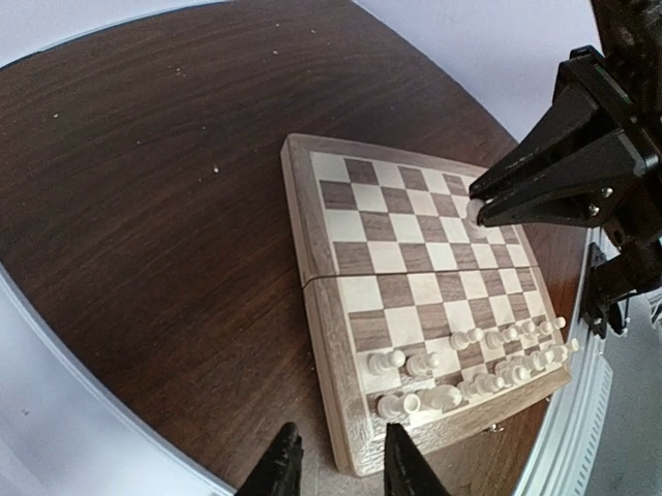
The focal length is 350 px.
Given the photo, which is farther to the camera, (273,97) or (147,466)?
(273,97)

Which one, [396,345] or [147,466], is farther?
[396,345]

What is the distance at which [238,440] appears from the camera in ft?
0.658

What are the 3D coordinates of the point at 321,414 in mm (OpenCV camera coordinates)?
(-13, 111, 231)

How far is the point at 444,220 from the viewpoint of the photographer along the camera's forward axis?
33.5 cm

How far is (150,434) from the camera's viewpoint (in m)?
0.178

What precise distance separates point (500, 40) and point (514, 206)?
23.48 inches

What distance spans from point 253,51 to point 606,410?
0.684 meters

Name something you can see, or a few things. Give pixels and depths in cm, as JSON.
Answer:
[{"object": "board", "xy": [319, 271], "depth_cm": 25.2}]

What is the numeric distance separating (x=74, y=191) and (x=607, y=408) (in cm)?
66.6

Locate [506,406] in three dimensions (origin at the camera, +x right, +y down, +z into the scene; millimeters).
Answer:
(149, 132, 268)

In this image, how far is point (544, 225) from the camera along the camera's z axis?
0.477 meters

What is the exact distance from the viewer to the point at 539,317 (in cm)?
33.7

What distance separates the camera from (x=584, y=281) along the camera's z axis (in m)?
0.467

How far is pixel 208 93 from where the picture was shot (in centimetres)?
32.1

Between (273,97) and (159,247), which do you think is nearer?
(159,247)

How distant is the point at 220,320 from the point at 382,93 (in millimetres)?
376

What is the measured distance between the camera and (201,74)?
33.0cm
